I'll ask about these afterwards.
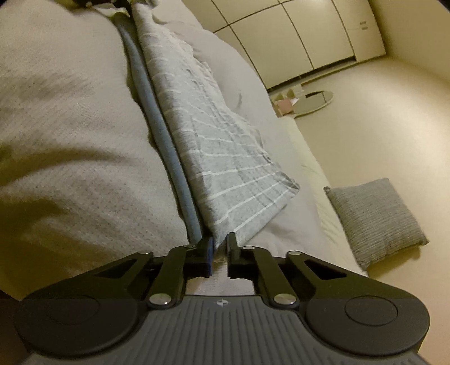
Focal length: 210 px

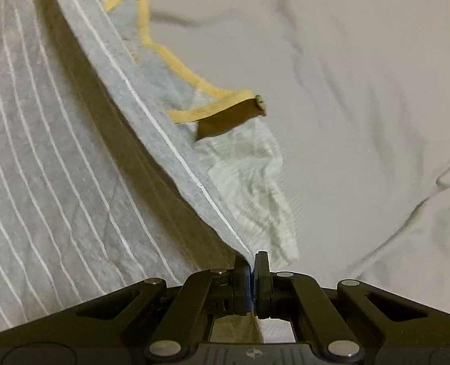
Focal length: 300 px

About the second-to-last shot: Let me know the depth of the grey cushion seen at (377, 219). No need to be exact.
0.60 meters
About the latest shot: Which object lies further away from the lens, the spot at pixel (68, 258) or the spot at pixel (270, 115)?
the spot at pixel (270, 115)
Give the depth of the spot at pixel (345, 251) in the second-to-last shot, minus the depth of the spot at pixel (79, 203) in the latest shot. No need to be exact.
0.36 meters
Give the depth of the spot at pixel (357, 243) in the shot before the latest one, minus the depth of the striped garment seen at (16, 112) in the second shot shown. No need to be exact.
0.39 meters
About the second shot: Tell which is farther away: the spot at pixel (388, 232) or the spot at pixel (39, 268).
the spot at pixel (388, 232)
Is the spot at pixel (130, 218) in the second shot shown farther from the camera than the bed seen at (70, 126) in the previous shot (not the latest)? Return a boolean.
true
